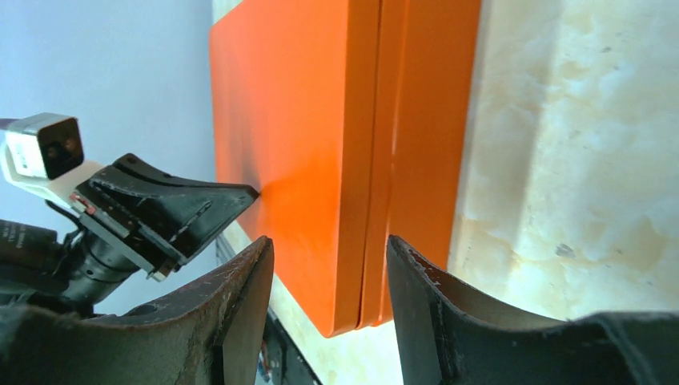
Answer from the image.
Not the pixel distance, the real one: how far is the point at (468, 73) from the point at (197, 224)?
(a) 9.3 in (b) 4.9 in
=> a
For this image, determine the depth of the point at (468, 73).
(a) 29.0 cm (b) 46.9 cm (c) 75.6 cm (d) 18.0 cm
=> d
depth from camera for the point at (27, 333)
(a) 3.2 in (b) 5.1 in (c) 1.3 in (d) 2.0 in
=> c
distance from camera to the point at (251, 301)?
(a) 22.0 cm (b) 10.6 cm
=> b
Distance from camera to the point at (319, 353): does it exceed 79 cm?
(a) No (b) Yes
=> a
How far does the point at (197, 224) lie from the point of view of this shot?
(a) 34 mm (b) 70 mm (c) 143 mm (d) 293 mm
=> d
